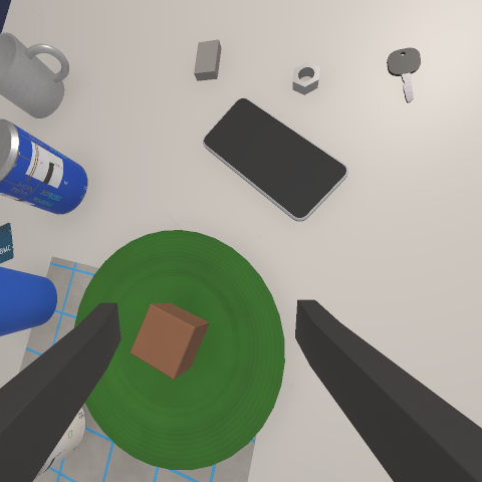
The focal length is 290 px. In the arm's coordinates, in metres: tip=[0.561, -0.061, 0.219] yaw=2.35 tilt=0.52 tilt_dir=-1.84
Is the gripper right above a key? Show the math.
Key: at (405, 67)
Going straight down, the gripper lands at: (258, 305)
Offset right in the image ≈ 0.155 m
Offset up in the image ≈ 0.227 m
Image right, in the arm's axes = (cos(yaw), sin(yaw)) = (cos(2.35), sin(2.35)) = (-0.703, 0.711)
Image up, in the arm's axes = (-sin(yaw), cos(yaw)) = (-0.711, -0.703)
Move = offset right * image right + offset up * image up = 0.155 * (-0.703, 0.711) + 0.227 * (-0.711, -0.703) = (-0.270, -0.049) m
Goal = tip + move = (0.561, -0.061) + (-0.270, -0.049) = (0.291, -0.110) m
Distance to move = sqrt((-0.270)^2 + (-0.049)^2) = 0.274 m
Lined up (within 0.02 m)? 0.274 >= 0.02, so no
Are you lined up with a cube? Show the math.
Cube: at (169, 338)
Going straight down, the gripper lands at: (258, 305)
Offset right in the image ≈ -0.076 m
Offset up in the image ≈ -0.027 m
Image right, in the arm's axes = (cos(yaw), sin(yaw)) = (cos(2.35), sin(2.35)) = (-0.703, 0.711)
Image up, in the arm's axes = (-sin(yaw), cos(yaw)) = (-0.711, -0.703)
Move = offset right * image right + offset up * image up = -0.076 * (-0.703, 0.711) + (-0.027) * (-0.711, -0.703) = (0.073, -0.035) m
Goal = tip + move = (0.561, -0.061) + (0.073, -0.035) = (0.634, -0.096) m
Distance to move = sqrt(0.073^2 + (-0.035)^2) = 0.081 m
Lined up (within 0.02 m)? 0.081 >= 0.02, so no
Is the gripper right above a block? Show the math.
Block: at (207, 60)
Going straight down, the gripper lands at: (258, 305)
Offset right in the image ≈ -0.044 m
Offset up in the image ≈ 0.284 m
Image right, in the arm's axes = (cos(yaw), sin(yaw)) = (cos(2.35), sin(2.35)) = (-0.703, 0.711)
Image up, in the arm's axes = (-sin(yaw), cos(yaw)) = (-0.711, -0.703)
Move = offset right * image right + offset up * image up = -0.044 * (-0.703, 0.711) + 0.284 * (-0.711, -0.703) = (-0.171, -0.231) m
Goal = tip + move = (0.561, -0.061) + (-0.171, -0.231) = (0.390, -0.292) m
Distance to move = sqrt((-0.171)^2 + (-0.231)^2) = 0.287 m
Lined up (within 0.02 m)? 0.287 >= 0.02, so no
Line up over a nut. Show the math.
Nut: at (303, 72)
Going straight down, the gripper lands at: (258, 305)
Offset right in the image ≈ 0.061 m
Offset up in the image ≈ 0.243 m
Image right, in the arm's axes = (cos(yaw), sin(yaw)) = (cos(2.35), sin(2.35)) = (-0.703, 0.711)
Image up, in the arm's axes = (-sin(yaw), cos(yaw)) = (-0.711, -0.703)
Move = offset right * image right + offset up * image up = 0.061 * (-0.703, 0.711) + 0.243 * (-0.711, -0.703) = (-0.216, -0.127) m
Goal = tip + move = (0.561, -0.061) + (-0.216, -0.127) = (0.345, -0.188) m
Distance to move = sqrt((-0.216)^2 + (-0.127)^2) = 0.251 m
Lined up already (within 0.02 m)? 0.251 >= 0.02, so no
